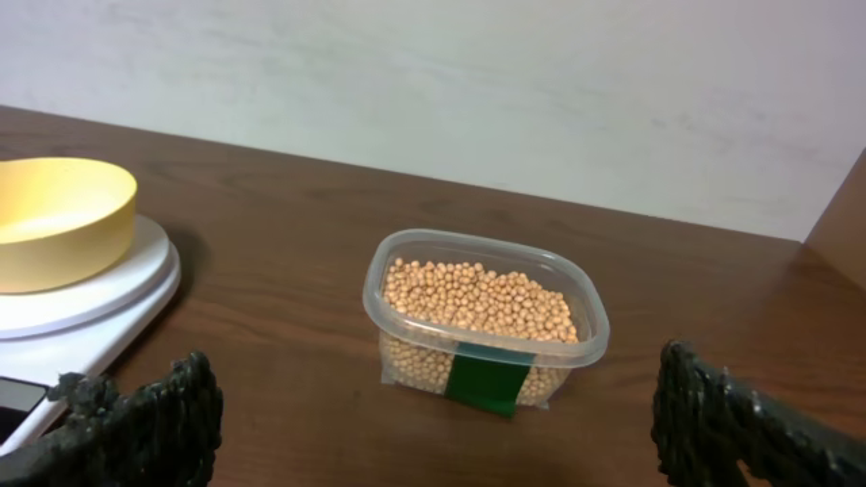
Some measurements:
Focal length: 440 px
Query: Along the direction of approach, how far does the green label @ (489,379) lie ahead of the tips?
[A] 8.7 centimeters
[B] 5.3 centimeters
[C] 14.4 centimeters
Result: [C] 14.4 centimeters
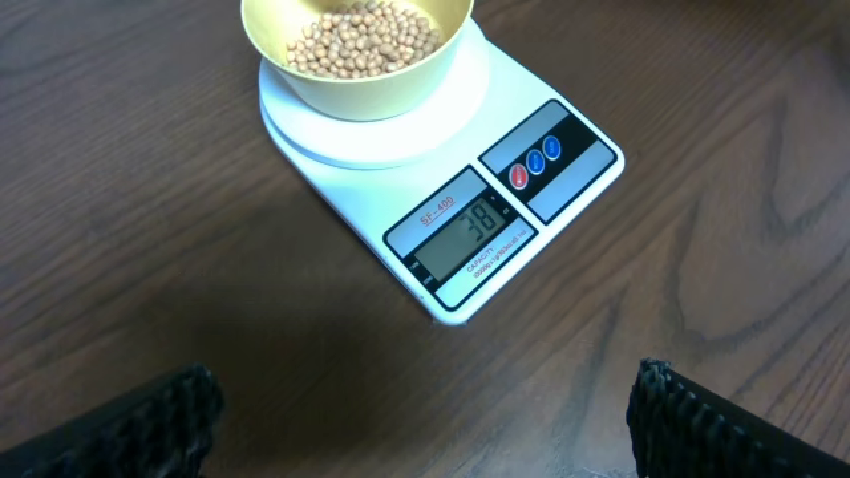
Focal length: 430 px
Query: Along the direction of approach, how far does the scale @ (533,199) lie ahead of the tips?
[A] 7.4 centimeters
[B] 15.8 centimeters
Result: [B] 15.8 centimeters
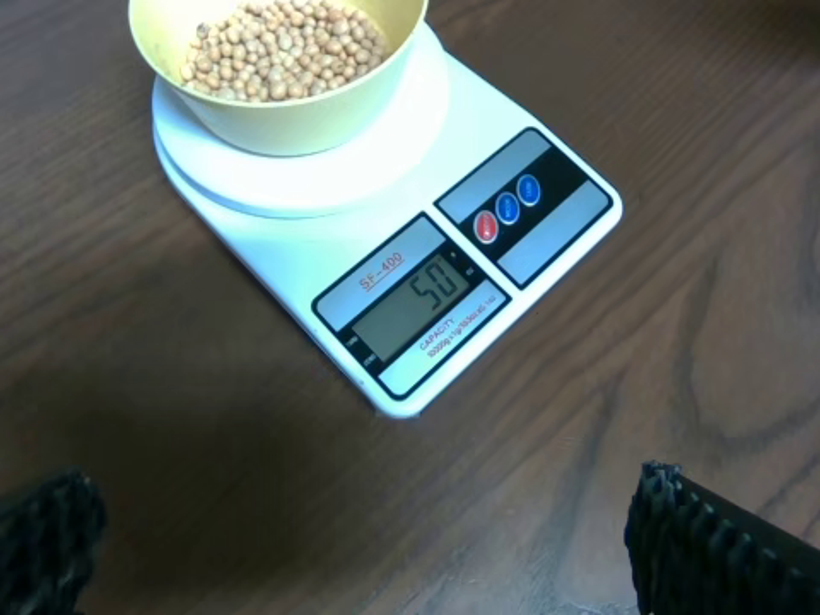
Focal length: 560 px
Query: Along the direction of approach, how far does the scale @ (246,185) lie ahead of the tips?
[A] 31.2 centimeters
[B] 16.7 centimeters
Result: [B] 16.7 centimeters
